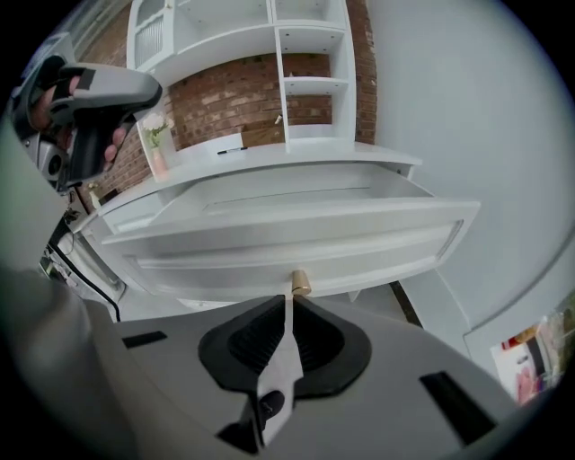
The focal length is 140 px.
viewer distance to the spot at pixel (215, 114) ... 61.3 cm
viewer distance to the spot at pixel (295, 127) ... 64.2 cm
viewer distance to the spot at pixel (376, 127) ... 68.3 cm
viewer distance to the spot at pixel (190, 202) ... 32.8 cm
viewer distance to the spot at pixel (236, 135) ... 64.0 cm
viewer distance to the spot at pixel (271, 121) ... 57.9 cm
